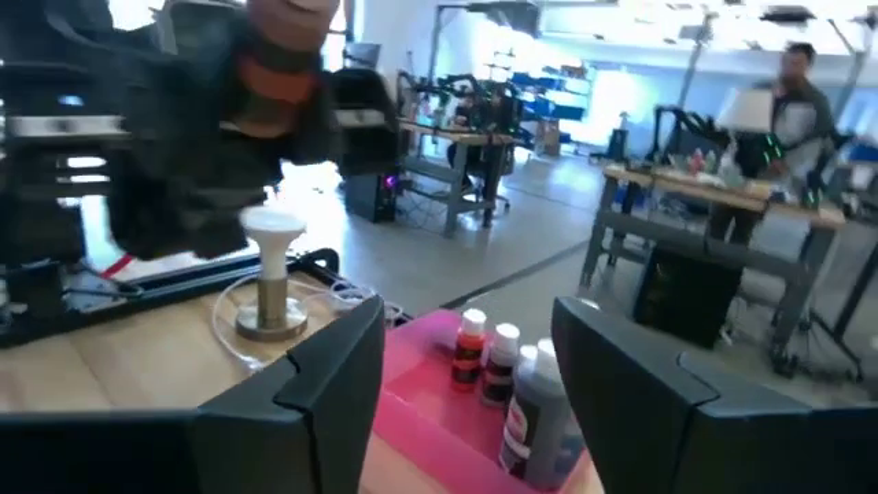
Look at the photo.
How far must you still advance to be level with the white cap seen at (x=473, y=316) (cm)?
about 38.0 centimetres

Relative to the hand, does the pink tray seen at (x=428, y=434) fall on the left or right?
left

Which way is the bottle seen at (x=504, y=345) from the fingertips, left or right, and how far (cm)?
6.6 centimetres to the right

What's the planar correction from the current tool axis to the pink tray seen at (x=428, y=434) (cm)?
1.8 centimetres to the left, 25.6 centimetres down

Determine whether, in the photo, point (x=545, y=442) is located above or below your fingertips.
below

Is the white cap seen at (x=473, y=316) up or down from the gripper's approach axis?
down

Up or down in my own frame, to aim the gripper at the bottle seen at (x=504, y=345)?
down

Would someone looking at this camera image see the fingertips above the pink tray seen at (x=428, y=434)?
yes

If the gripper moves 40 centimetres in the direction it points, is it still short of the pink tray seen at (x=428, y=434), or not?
no

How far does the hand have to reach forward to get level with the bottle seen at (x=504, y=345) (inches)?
about 13.5 inches

